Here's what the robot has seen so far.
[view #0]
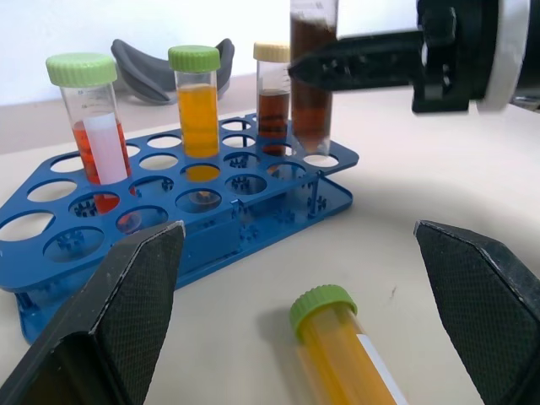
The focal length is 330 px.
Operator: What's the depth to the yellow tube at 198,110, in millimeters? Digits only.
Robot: 234
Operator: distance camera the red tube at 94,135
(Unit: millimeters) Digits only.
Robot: 198
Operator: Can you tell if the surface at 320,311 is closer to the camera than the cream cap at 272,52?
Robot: Yes.
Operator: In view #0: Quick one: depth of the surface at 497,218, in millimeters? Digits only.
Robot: 265
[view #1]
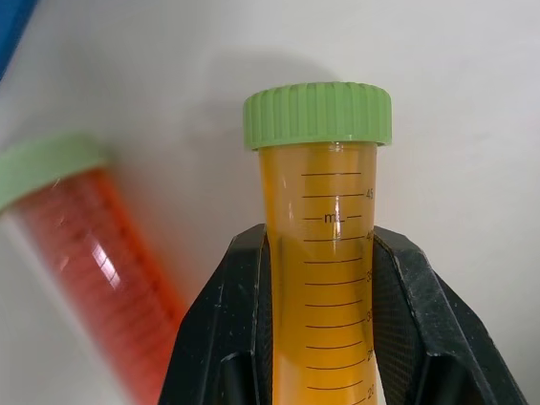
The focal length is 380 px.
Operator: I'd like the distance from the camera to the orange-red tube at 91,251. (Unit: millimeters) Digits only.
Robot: 107
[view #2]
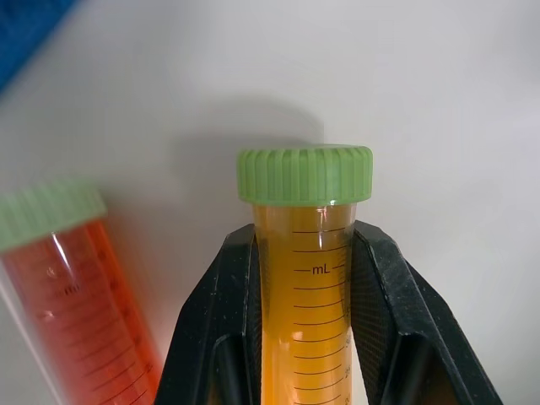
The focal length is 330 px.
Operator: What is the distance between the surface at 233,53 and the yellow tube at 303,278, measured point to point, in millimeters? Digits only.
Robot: 69
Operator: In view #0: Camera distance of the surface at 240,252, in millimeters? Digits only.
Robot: 223
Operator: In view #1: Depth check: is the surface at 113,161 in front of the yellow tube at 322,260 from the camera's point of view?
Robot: No.
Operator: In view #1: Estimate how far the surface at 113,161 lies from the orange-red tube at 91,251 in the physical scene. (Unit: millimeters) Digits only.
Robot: 30
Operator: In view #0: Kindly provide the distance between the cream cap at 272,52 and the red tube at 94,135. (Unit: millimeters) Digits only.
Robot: 137
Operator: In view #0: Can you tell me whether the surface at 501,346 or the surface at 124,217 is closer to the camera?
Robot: surface at 501,346
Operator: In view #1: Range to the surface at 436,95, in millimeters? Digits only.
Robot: 99
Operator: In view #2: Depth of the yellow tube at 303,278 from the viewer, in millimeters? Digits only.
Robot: 82
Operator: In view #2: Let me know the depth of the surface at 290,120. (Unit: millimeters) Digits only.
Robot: 102
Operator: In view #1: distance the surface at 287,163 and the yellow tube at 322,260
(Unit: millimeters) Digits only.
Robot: 23
